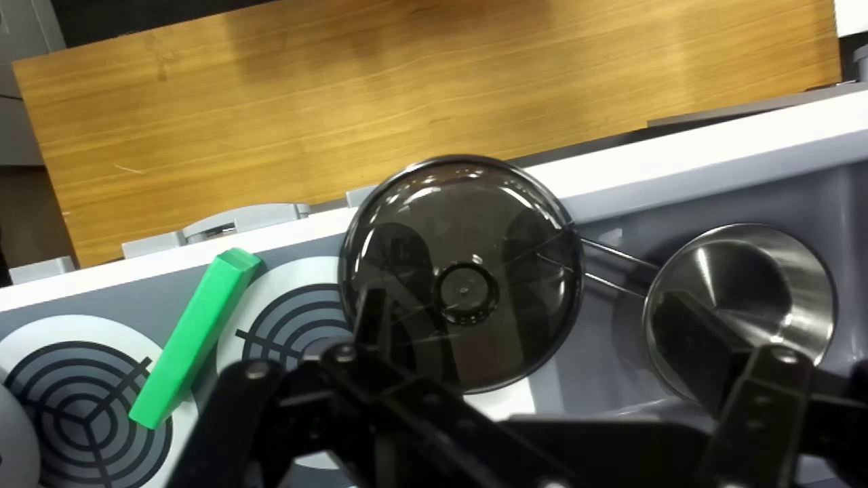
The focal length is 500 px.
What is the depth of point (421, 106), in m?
0.759
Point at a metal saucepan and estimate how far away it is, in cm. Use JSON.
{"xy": [800, 284], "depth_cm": 32.0}
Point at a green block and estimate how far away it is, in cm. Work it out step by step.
Location: (193, 339)
Edge pixels: (144, 427), (242, 250)
Apparent size = sqrt((242 - 144)^2 + (427 - 250)^2) = 202 px
True size ≈ 9.5 cm
Distance = focal length * true size / apparent size = 500 * 9.5 / 202 = 23.5 cm
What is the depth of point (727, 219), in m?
0.313
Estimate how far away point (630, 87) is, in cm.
75.6
